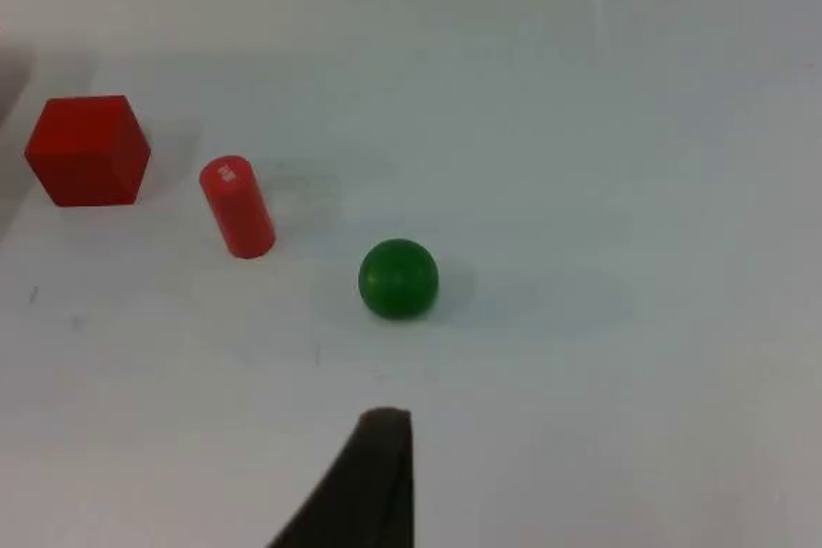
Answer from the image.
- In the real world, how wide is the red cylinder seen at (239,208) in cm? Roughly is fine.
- 3 cm
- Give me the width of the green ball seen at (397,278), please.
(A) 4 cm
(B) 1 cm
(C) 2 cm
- (A) 4 cm
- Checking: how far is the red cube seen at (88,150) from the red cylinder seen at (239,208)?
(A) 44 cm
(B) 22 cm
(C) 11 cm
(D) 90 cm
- (C) 11 cm
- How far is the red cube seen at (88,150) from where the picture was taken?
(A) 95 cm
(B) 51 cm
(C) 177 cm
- (B) 51 cm
